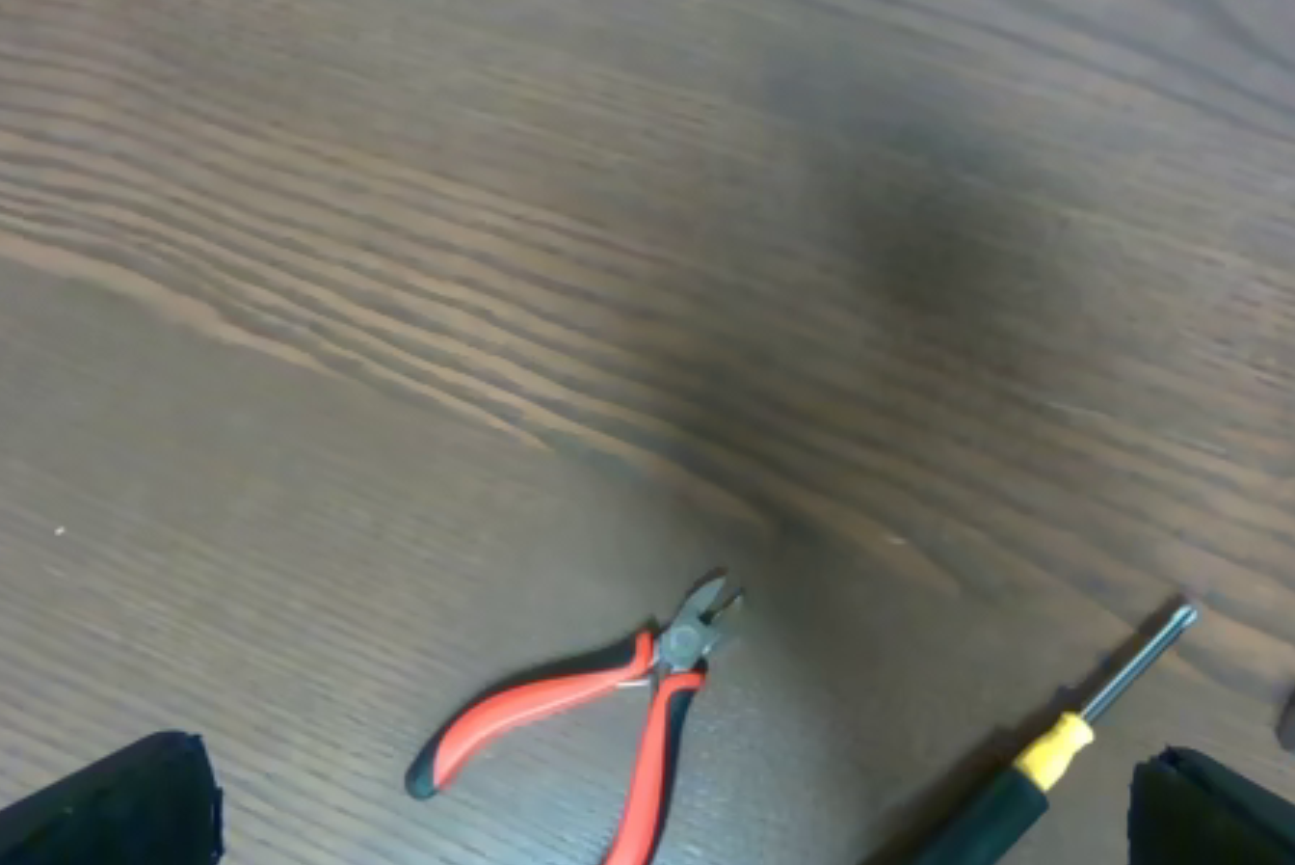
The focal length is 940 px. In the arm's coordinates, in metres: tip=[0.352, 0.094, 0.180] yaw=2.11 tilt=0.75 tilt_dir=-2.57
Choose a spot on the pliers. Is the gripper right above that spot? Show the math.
Pliers: at (660, 658)
Going straight down, the gripper lands at: (690, 761)
Offset right in the picture ≈ -0.009 m
Offset up in the picture ≈ 0.028 m
Picture right, in the arm's axes = (cos(yaw), sin(yaw)) = (cos(2.11), sin(2.11)) = (-0.513, 0.858)
Picture up, in the arm's axes = (-sin(yaw), cos(yaw)) = (-0.858, -0.513)
Move = offset right * picture right + offset up * picture up = -0.009 * (-0.513, 0.858) + 0.028 * (-0.858, -0.513) = (-0.019, -0.022) m
New position = tip + move = (0.352, 0.094) + (-0.019, -0.022) = (0.333, 0.072) m
Distance to move = sqrt((-0.019)^2 + (-0.022)^2) = 0.029 m
Lined up (within 0.02 m)? 0.029 >= 0.02, so no
